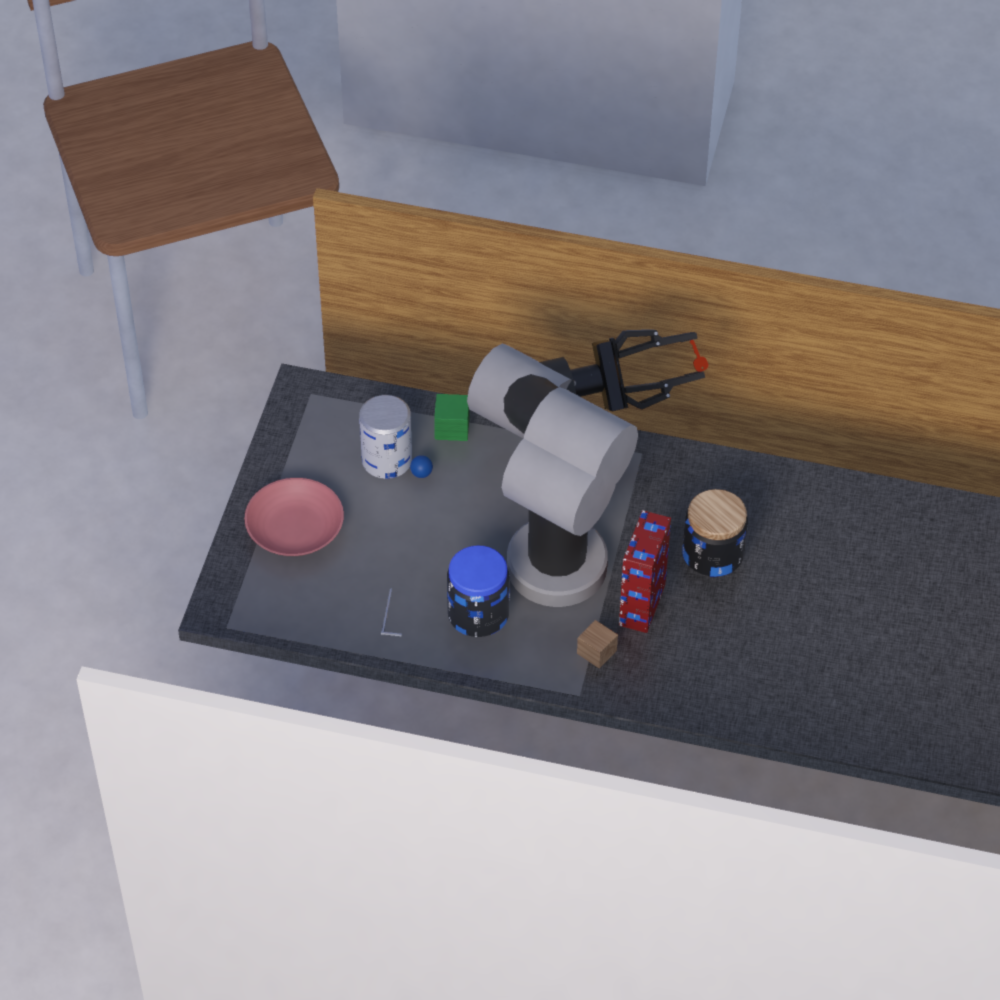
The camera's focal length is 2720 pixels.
1. Tell me which of the box at <644, 571> and the spot at pixel <701, 437> sits nearer to the lens.
The closer one is the box at <644, 571>.
2. Tell me which of the ball at <421, 466> and the spot at pixel <584, 23> sits nearer to the lens.
The closer one is the ball at <421, 466>.
3. Tell me which of the spot at pixel <302, 522> and the spot at pixel <218, 481> sits nearer to the lens.
The closer one is the spot at pixel <302, 522>.
4. Can you tell how far the jar at <478, 591> is from the camera?
Roughly 373 cm.
5. Depth reading at the block at <597, 644>?
The block at <597, 644> sits about 376 cm away.
6. Give the depth of the spot at pixel <375, 452> relative to the camera.
That's 394 cm.
